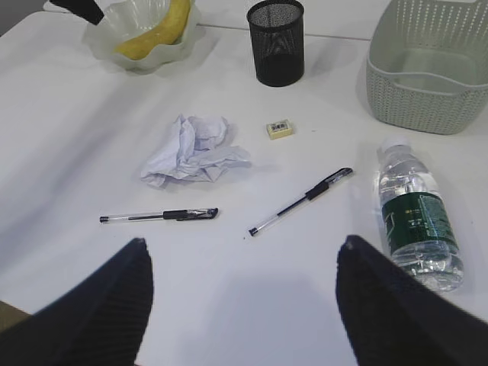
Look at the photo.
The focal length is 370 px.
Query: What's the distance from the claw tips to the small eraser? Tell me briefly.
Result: About 16.4 inches.
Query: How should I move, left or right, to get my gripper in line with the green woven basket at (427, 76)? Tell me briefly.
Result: Looks like right.
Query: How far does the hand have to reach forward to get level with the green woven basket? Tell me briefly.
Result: 12.5 inches ahead.
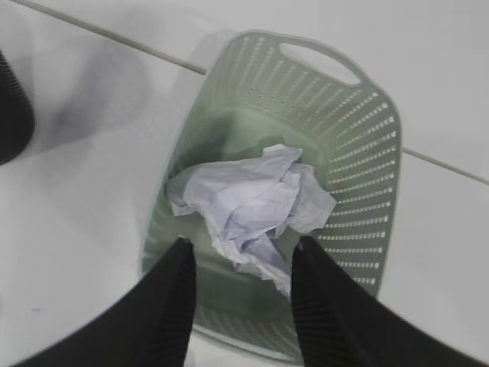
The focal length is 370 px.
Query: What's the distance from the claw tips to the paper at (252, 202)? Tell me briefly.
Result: About 5.8 inches.
